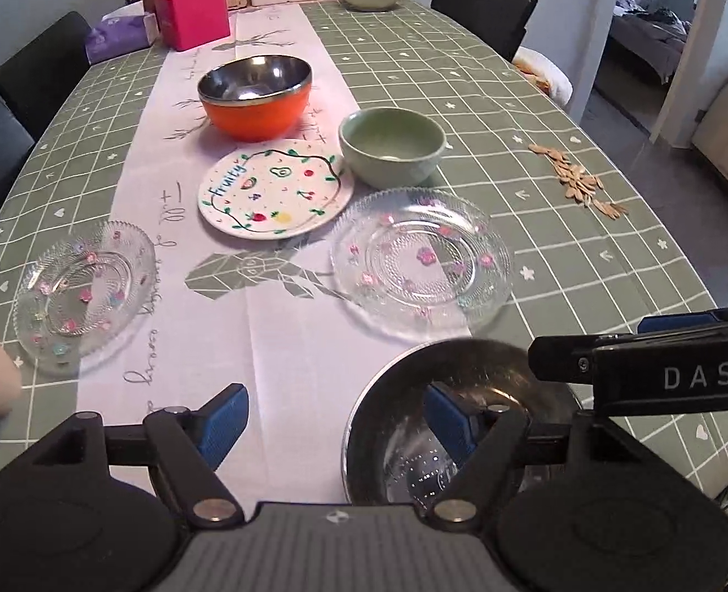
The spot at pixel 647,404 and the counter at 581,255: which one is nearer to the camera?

the spot at pixel 647,404

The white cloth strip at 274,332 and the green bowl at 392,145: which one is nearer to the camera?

the white cloth strip

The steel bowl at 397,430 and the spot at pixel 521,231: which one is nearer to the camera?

the steel bowl at 397,430

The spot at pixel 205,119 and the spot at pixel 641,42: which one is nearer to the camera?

the spot at pixel 205,119

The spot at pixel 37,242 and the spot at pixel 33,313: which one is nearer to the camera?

the spot at pixel 33,313

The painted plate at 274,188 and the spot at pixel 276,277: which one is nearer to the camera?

the spot at pixel 276,277

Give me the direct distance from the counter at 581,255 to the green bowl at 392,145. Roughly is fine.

approximately 22cm

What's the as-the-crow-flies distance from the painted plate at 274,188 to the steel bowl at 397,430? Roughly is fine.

approximately 26cm

